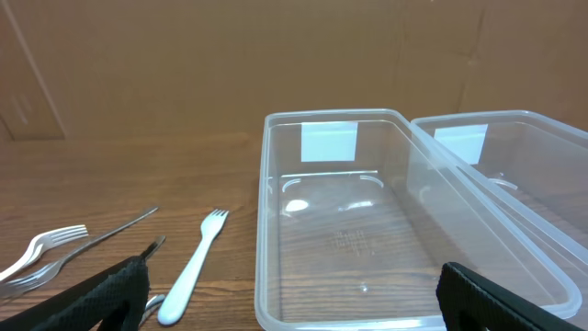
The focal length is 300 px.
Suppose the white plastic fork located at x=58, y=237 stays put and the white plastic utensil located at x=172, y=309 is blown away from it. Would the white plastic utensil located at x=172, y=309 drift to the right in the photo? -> Yes
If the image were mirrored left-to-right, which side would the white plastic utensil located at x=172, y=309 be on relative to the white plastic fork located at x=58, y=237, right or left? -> Left
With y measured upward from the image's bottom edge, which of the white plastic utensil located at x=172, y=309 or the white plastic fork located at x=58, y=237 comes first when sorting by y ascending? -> The white plastic utensil
